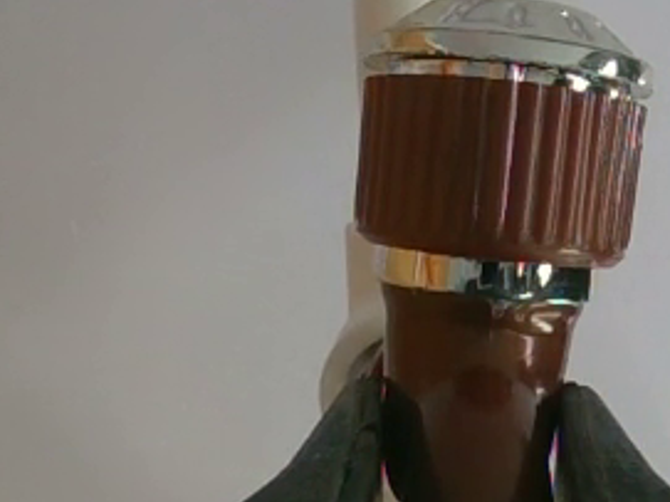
Please report the distance between the lens and the spot at (x=639, y=471).
A: 10.7 cm B: 22.7 cm
Answer:
A
What depth does the camera see the spot at (x=82, y=223) at?
A: 206.1 cm B: 25.1 cm C: 50.6 cm D: 102.2 cm
Answer:
C
I want to know how far the spot at (x=597, y=179) is from the camera.
A: 6.5 cm B: 25.3 cm C: 12.8 cm D: 3.3 cm
Answer:
C
Q: distance between the spot at (x=11, y=367) and the spot at (x=82, y=223)?
A: 14.9 cm B: 8.8 cm C: 25.3 cm D: 42.9 cm
Answer:
B
For the log: distance between the spot at (x=624, y=233) and the spot at (x=584, y=157)?
Answer:
1.3 cm
What is the depth value of the spot at (x=641, y=317)?
A: 24.2 cm B: 52.8 cm C: 5.1 cm D: 11.1 cm
Answer:
B
If I'm looking through this camera, how far away is the spot at (x=624, y=233)?
A: 6.8 cm B: 13.3 cm C: 3.5 cm D: 26.1 cm
Answer:
B
